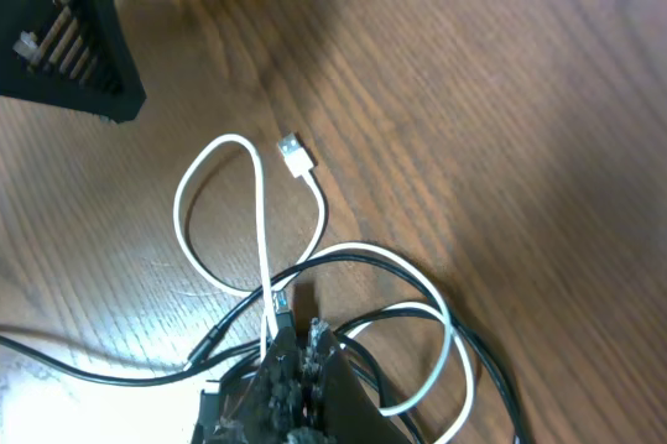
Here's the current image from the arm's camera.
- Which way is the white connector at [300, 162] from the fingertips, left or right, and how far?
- 0.2 cm to the right
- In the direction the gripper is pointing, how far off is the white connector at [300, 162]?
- 17.1 cm
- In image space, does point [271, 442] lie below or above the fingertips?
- below
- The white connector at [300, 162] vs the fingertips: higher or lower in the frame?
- higher
